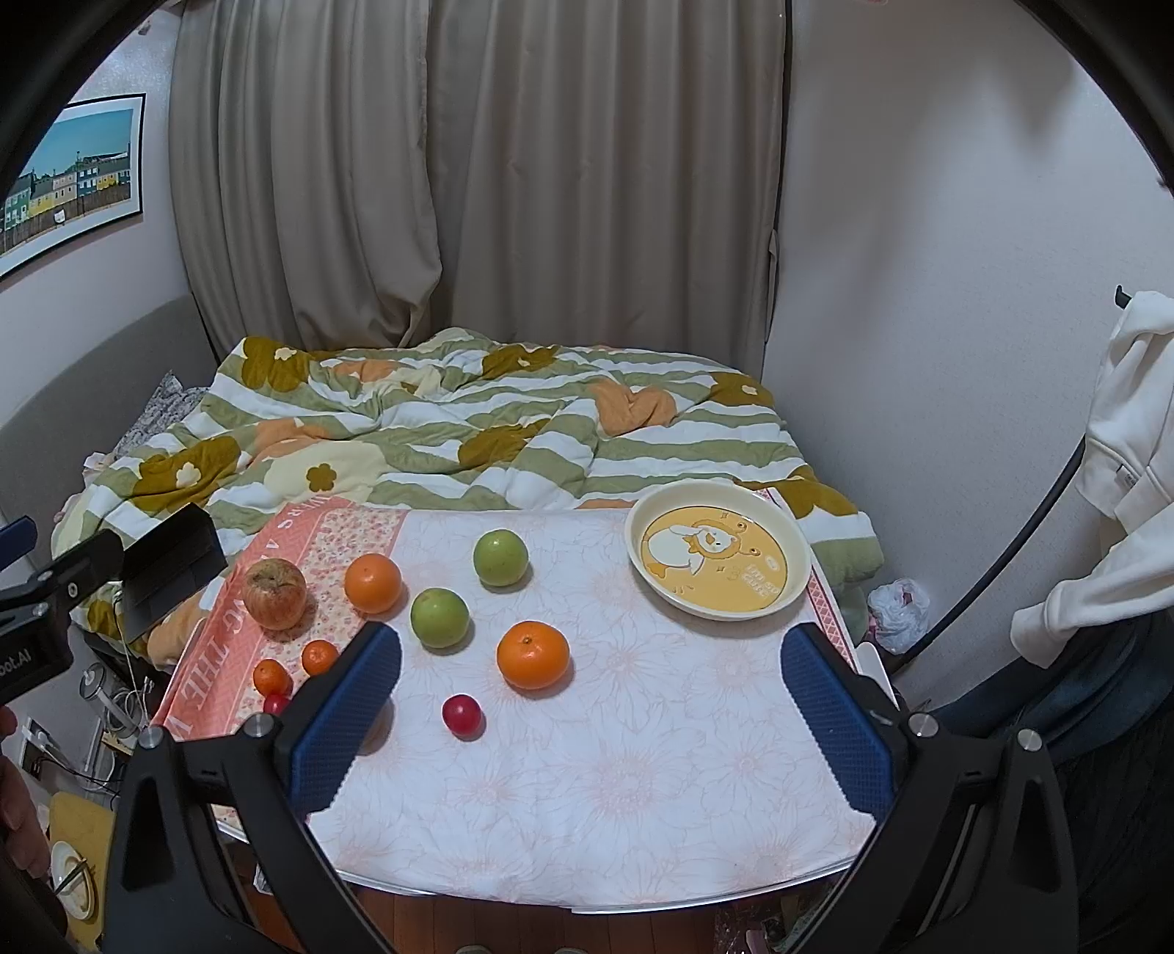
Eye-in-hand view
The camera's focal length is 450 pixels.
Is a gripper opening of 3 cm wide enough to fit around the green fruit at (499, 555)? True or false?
False.
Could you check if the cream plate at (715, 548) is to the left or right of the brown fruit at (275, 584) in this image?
Right.
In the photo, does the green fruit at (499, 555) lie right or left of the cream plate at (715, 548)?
Left.
